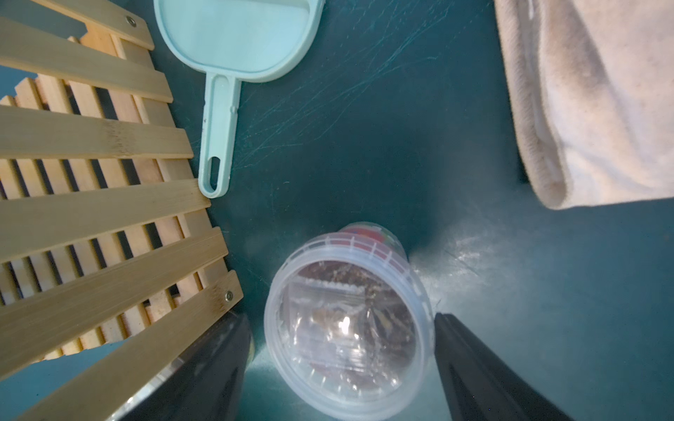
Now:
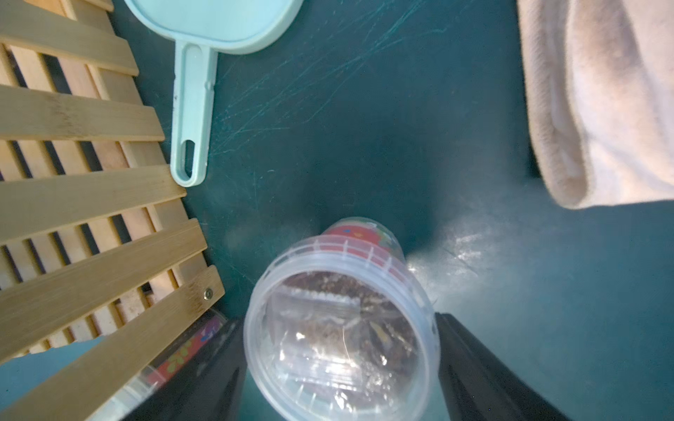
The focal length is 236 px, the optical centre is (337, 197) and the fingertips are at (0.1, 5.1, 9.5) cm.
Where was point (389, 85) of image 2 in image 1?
[390, 105]
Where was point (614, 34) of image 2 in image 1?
[582, 57]
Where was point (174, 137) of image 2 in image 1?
[203, 154]
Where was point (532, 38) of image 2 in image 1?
[513, 62]
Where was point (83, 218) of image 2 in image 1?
[123, 225]
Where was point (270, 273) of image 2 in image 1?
[287, 265]
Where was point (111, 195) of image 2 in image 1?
[149, 205]
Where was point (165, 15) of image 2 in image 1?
[198, 52]
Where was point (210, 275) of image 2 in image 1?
[230, 279]
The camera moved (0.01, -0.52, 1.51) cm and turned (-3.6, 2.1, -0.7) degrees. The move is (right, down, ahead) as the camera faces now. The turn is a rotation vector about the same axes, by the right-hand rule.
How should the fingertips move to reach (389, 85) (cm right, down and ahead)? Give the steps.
In image 1: (390, 105)
Lens distortion: small
With the camera's turn undone = (390, 105) rotated by (3.6, -2.1, 0.7) degrees = (384, 89)
Disparity in x = 384 - 389 = -5 px, too small to triangulate
Depth by eye: about 12.4 cm
Right of the camera: about 2.7 cm
Down from the camera: about -5.5 cm
Offset = (right, down, depth) - fingertips = (2.7, -5.5, 12.4) - (0.1, 5.1, 9.5) = (2.6, -10.6, 2.9) cm
Between the fingers? no
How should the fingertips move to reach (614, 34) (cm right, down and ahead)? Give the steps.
In image 1: (582, 57)
Lens distortion: small
With the camera's turn undone = (582, 57) rotated by (3.6, -2.1, 0.7) degrees = (575, 45)
Disparity in x = 575 - 614 = -39 px
Pixels from centre = 575 - 337 = 238 px
Depth = (focal length * move right - pixels from centre * move ahead) / disparity = (236 * 0.01 - 238 * 1.51) / (-39) = (2.36 - 359.38) / (-39) = -357.02 / (-39) = 9.2 cm
Right of the camera: about 10.9 cm
Down from the camera: about -5.9 cm
Offset = (right, down, depth) - fingertips = (10.9, -5.9, 9.2) - (0.1, 5.1, 9.5) = (10.8, -11.0, -0.3) cm
Between the fingers? no
